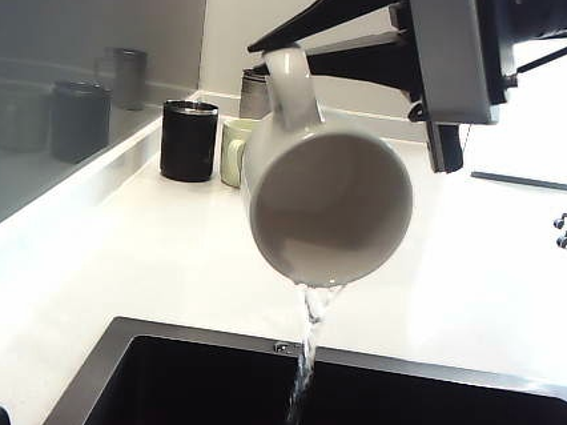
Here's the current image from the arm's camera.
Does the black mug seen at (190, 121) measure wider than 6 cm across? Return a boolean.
true
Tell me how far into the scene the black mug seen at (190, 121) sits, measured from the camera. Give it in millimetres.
883
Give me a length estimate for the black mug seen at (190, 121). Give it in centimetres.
11.8
